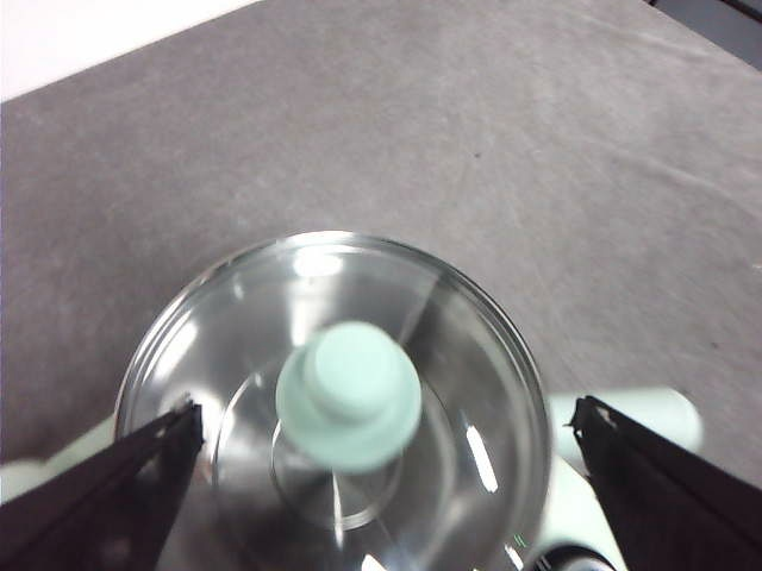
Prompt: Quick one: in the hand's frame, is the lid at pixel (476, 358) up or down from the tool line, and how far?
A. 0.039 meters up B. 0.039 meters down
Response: B.

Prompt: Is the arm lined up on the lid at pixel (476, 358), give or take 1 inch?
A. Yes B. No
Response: B.

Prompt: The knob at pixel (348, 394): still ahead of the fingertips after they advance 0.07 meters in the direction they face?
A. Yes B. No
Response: B.

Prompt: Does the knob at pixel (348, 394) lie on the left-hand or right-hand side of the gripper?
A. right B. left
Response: B.

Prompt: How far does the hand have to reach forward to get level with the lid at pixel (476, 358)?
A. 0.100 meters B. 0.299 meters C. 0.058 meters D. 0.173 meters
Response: A.

